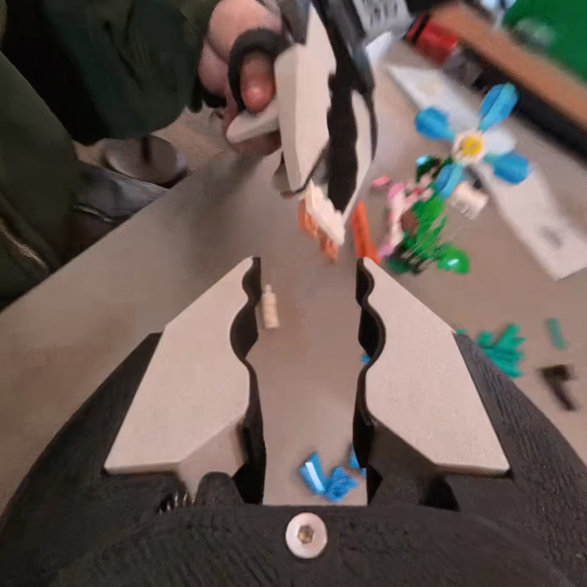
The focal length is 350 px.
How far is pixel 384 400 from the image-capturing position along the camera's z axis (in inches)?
2.92

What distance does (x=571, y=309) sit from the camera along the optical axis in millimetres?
360

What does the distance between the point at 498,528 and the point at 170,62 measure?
11.82 inches

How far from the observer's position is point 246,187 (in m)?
0.300

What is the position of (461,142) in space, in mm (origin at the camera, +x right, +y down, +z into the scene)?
(151, -134, 305)

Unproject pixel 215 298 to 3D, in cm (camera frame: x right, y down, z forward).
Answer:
(-2.4, 0.2, 10.9)

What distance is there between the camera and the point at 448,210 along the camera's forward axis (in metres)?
0.381

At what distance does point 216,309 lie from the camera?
10.4cm

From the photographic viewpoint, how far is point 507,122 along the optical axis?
56.7 cm

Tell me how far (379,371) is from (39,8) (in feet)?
1.092

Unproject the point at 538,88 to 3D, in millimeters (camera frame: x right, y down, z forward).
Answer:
(403, -335, 552)

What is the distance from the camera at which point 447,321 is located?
0.295 meters

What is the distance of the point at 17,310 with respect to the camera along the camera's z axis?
0.650 feet

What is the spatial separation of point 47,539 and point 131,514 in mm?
12

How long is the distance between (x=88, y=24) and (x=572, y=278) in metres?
0.513

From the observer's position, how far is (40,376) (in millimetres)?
186

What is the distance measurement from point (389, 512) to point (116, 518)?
43 mm
